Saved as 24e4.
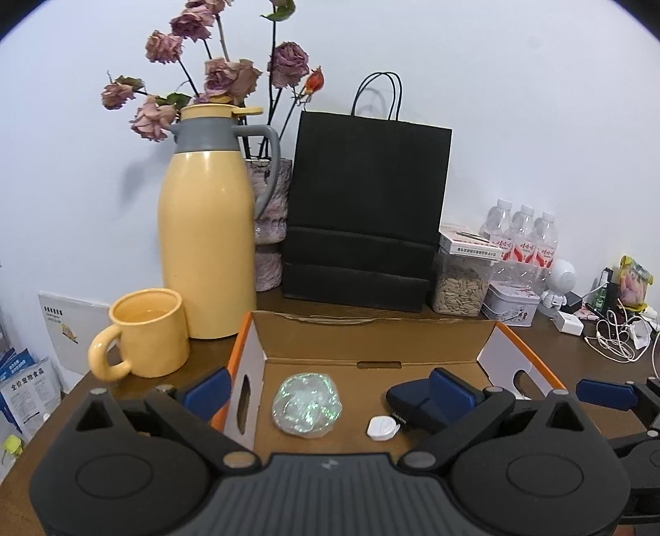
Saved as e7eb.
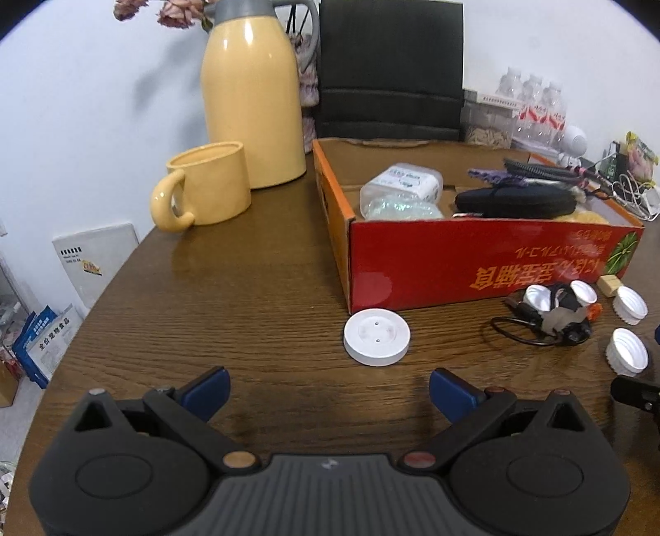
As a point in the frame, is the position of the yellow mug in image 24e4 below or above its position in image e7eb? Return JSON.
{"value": "below"}
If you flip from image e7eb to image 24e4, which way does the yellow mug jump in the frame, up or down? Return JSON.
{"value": "down"}
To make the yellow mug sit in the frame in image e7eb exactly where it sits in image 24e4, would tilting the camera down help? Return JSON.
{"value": "no"}
